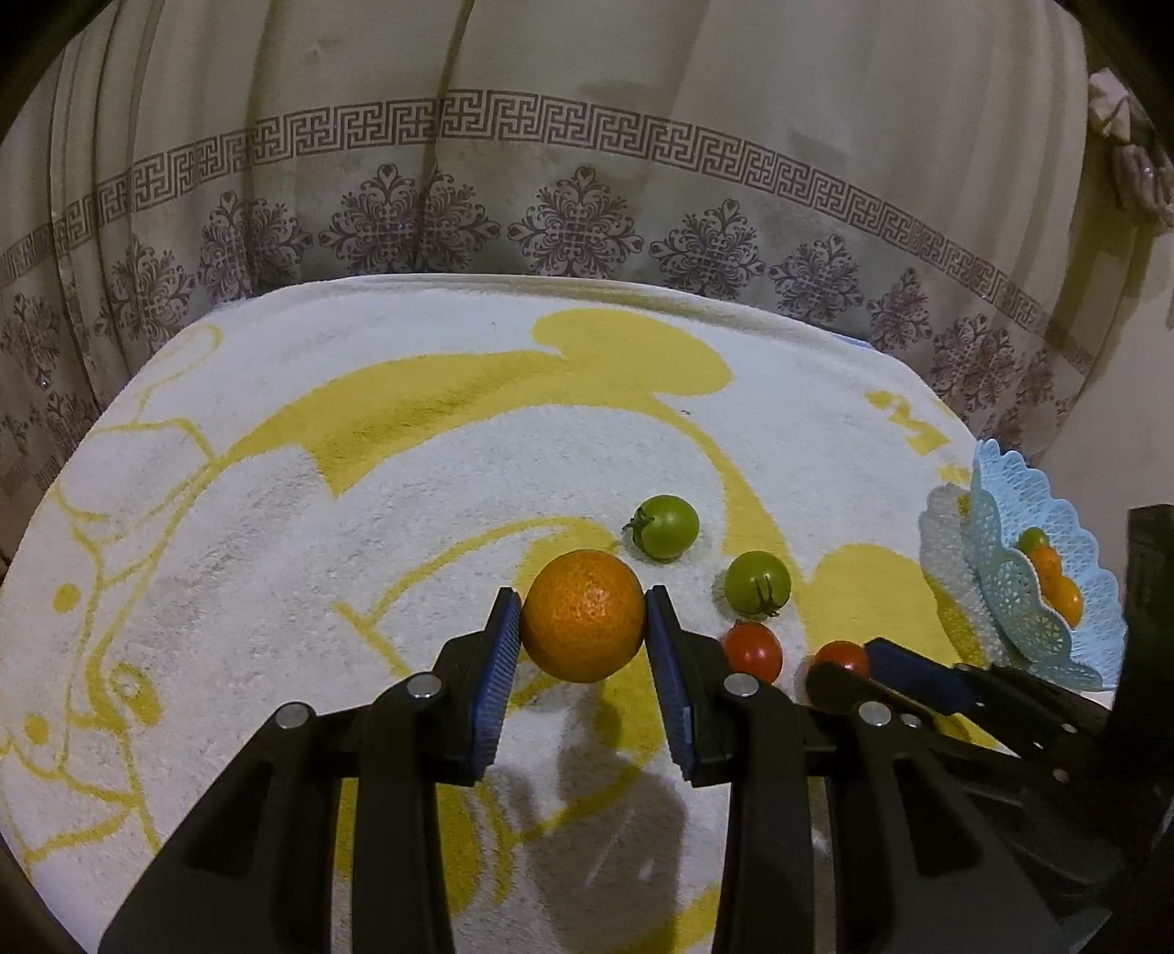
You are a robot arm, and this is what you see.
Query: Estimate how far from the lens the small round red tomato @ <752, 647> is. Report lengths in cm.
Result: 15.2
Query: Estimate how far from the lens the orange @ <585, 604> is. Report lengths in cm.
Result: 10.9
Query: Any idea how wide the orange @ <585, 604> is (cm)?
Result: 3.1
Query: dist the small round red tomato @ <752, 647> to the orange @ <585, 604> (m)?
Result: 0.082
